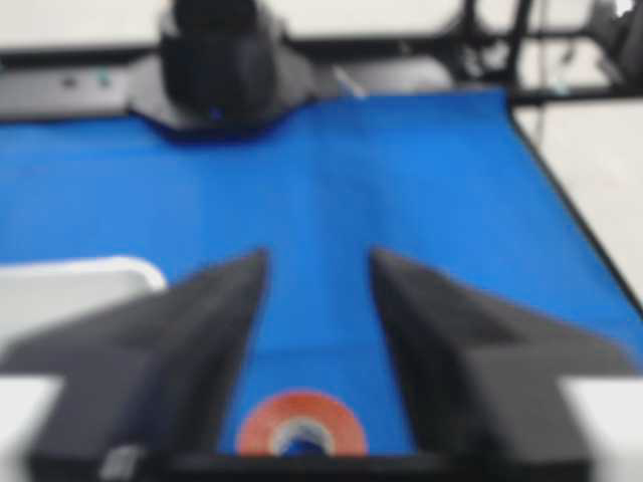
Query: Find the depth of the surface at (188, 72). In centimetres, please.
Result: ~62 cm
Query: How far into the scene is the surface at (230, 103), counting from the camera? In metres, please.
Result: ~0.64 m
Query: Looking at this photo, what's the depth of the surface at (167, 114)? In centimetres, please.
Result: ~63 cm
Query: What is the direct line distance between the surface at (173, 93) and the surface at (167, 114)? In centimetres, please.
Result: ~3 cm
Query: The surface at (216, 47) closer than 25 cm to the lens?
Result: no
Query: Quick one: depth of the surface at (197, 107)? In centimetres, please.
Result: ~64 cm
